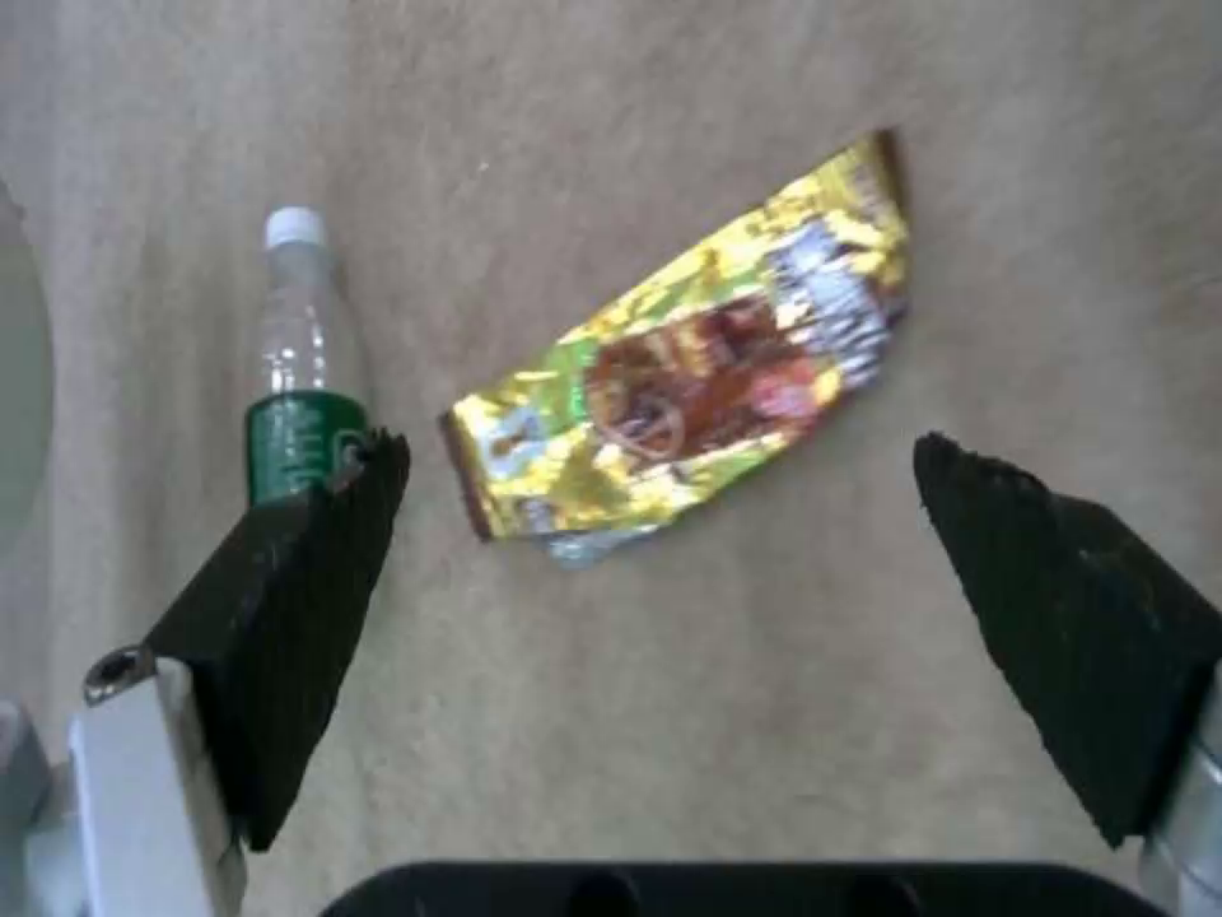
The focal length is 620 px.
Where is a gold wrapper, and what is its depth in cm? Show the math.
Position in the image: (714, 364)
Edges: (473, 523), (905, 237)
Size in pixels = √((905 − 473)² + (523 − 237)²) = 518 px
Actual size ≈ 19.9 cm
Depth = focal length × actual size / size in pixels = 620 × 19.9 / 518 = 23.8 cm
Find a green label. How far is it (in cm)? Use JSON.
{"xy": [303, 434], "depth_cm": 29.4}
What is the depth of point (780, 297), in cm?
23.4
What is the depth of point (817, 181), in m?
0.233
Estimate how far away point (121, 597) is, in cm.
45.4
